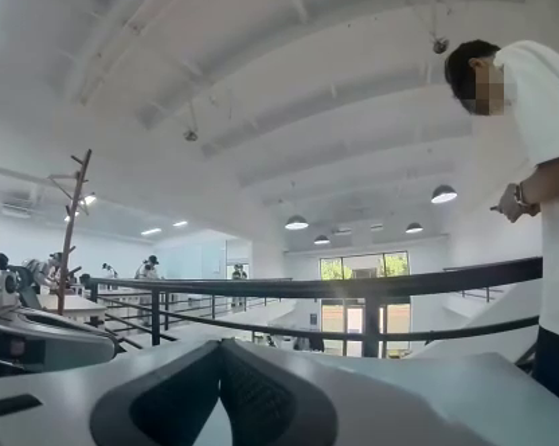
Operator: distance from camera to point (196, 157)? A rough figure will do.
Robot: 393 cm
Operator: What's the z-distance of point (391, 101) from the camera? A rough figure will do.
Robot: 322 cm
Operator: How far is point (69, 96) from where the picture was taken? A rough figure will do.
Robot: 155 cm
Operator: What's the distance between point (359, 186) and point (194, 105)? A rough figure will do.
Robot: 425 cm
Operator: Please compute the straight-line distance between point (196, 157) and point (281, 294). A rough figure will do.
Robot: 386 cm
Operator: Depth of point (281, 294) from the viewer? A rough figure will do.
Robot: 93 cm
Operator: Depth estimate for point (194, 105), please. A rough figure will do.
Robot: 287 cm
